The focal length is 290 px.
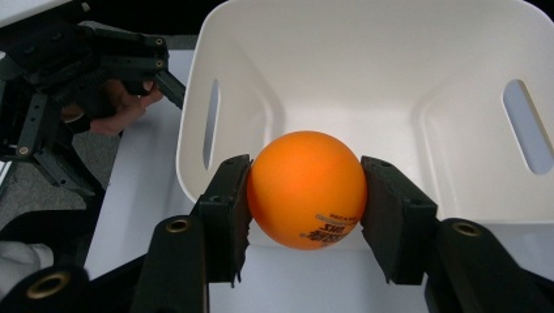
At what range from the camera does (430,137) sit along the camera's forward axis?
33.5 centimetres

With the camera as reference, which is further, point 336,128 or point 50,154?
point 336,128

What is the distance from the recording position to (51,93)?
213 millimetres

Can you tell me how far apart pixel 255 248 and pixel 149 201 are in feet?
0.424

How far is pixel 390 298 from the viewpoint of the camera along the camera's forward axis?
10.55 inches

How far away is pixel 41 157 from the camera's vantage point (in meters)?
0.193

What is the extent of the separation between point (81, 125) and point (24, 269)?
0.255 m

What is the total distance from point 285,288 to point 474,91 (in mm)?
272

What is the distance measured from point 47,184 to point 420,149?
134.6 centimetres

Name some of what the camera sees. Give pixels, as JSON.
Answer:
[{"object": "small orange plastic ball", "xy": [305, 189]}]

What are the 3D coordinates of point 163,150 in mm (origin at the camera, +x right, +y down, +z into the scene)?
(-135, -7, 342)

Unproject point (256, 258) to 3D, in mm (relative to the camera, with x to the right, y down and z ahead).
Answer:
(-20, 103, 286)

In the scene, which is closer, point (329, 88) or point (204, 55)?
point (204, 55)

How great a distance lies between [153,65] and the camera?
233mm

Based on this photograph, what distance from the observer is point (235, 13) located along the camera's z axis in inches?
9.27

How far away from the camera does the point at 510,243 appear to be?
0.945ft

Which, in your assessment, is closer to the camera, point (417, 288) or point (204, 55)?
point (204, 55)

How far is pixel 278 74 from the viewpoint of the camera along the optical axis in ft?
1.017
